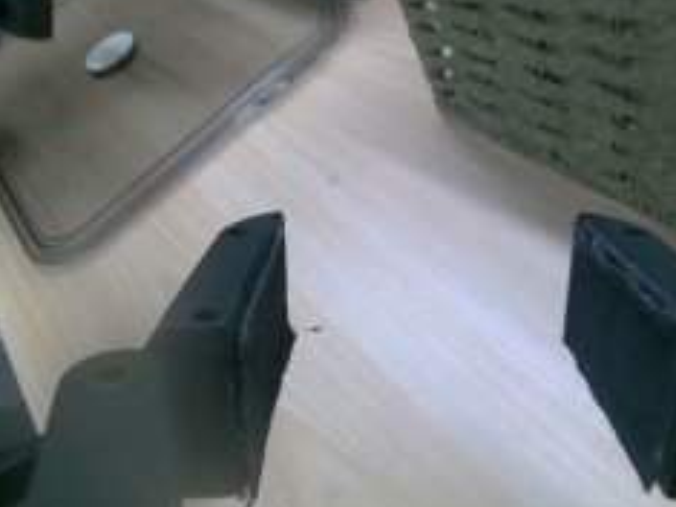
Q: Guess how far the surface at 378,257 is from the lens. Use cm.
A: Around 22.9 centimetres
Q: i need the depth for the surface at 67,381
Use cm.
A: Around 6.8 centimetres
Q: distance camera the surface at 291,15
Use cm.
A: Around 34.5 centimetres
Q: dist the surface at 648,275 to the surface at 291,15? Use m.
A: Around 0.307 metres
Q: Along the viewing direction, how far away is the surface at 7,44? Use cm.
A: Around 49.3 centimetres
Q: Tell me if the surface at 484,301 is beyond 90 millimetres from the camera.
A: Yes
